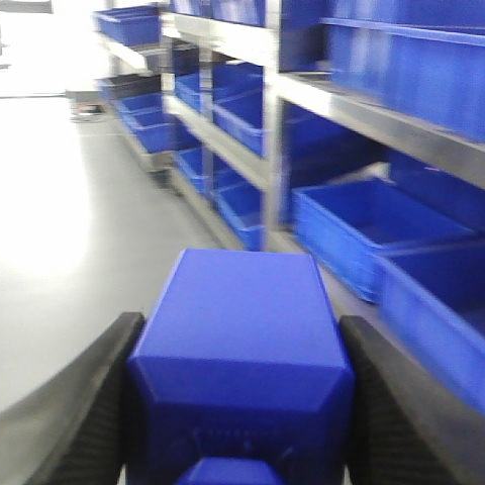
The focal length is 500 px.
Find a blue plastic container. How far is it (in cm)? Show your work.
Location: (239, 369)
Edges: (126, 365), (350, 368)
Apparent size = sqrt((350 - 126)^2 + (368 - 365)^2) = 224 px
Physical size: about 4.5 cm
Distance from the camera = focal length * physical size / apparent size = 500 * 4.5 / 224 = 10.0 cm
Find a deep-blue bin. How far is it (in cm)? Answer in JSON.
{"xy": [331, 222], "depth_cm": 137.5}
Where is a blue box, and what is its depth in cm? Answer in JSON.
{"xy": [478, 209], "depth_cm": 126.6}
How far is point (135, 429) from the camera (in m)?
0.14
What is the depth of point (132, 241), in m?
2.43
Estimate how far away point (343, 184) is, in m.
1.58
